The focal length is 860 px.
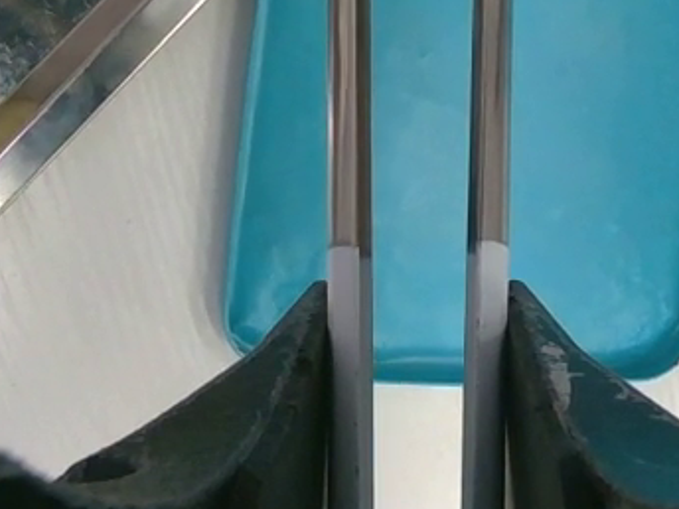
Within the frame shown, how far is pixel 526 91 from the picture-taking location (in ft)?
0.944

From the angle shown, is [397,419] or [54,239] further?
[397,419]

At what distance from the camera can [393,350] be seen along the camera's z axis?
0.300 metres

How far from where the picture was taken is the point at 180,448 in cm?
8.1

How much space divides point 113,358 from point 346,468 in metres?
0.177

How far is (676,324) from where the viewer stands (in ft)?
1.083

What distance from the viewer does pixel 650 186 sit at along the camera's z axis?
0.311m

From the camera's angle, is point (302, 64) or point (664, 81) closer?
point (302, 64)

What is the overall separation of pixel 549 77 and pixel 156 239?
0.467 feet

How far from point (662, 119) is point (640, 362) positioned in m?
0.096

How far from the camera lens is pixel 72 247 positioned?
0.871 ft

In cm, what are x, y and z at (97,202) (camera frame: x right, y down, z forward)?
(-7.2, -1.6, 26.4)

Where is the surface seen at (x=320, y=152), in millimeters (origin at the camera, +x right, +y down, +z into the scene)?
(-6, -33, 275)

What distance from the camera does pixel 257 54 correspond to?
25.9 cm

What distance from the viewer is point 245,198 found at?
271 mm

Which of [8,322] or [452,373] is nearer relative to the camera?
[8,322]

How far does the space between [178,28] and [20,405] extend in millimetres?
124

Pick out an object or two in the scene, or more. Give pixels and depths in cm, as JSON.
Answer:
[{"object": "teal lid", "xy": [569, 66], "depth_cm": 29.0}]
